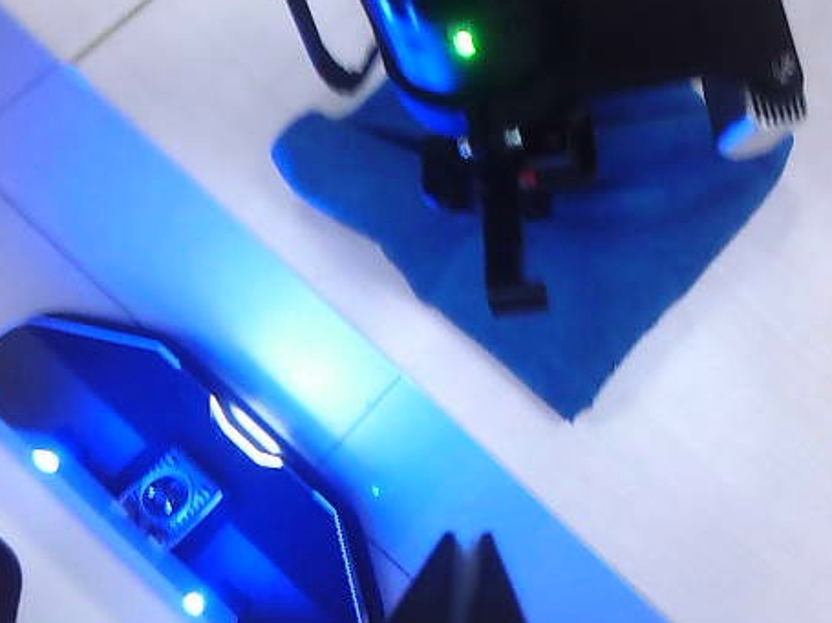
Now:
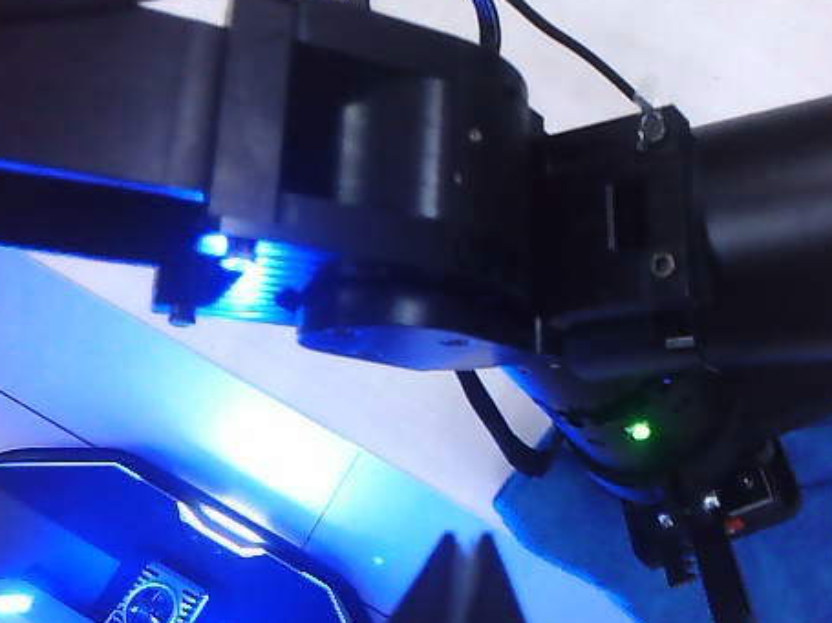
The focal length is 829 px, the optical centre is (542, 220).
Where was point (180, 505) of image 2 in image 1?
[212, 401]
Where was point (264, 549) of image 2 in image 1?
[282, 460]
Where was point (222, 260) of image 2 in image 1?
moved
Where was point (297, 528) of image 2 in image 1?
[316, 448]
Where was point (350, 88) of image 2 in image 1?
moved
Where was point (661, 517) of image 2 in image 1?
moved
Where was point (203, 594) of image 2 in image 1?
[218, 492]
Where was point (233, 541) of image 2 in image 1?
[254, 447]
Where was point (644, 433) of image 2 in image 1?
moved
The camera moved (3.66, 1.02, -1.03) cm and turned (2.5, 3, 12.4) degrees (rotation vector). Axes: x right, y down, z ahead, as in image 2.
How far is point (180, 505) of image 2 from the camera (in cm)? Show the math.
Same point in image 1: (212, 401)
Lens distortion: small
With the camera's turn undone = (212, 401) rotated by (-2.5, -3, -12.4) degrees = (209, 517)
Disparity in x = 209 - 180 = 29 px
Pixels from centre = 209 - 542 = -333 px
Depth = (focal length * move right - pixels from centre * move ahead) / disparity = (829 * 3.66 - (-333) * (-1.03)) / 29 = (3034.14 - 342.99) / 29 = 2691.15 / 29 = 92.8 cm
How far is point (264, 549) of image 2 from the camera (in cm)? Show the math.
Same point in image 1: (282, 460)
Lens distortion: small
With the camera's turn undone = (282, 460) rotated by (-2.5, -3, -12.4) degrees = (293, 561)
Disparity in x = 293 - 264 = 29 px
Pixels from centre = 293 - 542 = -249 px
Depth = (focal length * move right - pixels from centre * move ahead) / disparity = (829 * 3.66 - (-249) * (-1.03)) / 29 = (3034.14 - 256.47) / 29 = 2777.67 / 29 = 95.8 cm
